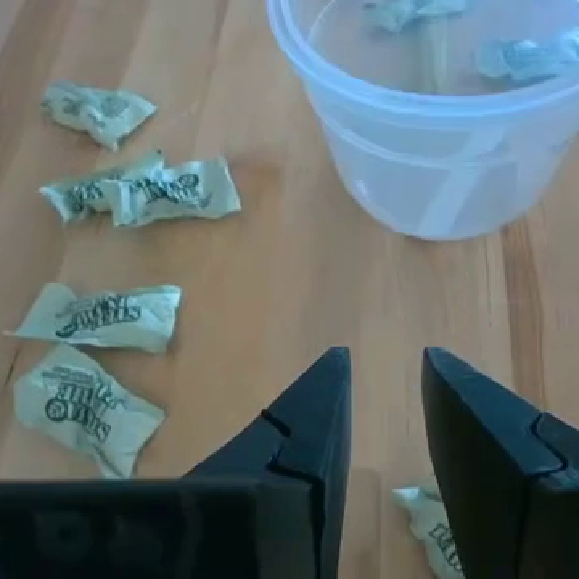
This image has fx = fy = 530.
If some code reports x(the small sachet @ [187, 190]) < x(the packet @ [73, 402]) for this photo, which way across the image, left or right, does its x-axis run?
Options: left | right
left
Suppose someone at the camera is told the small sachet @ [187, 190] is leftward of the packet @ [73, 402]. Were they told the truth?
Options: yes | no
no
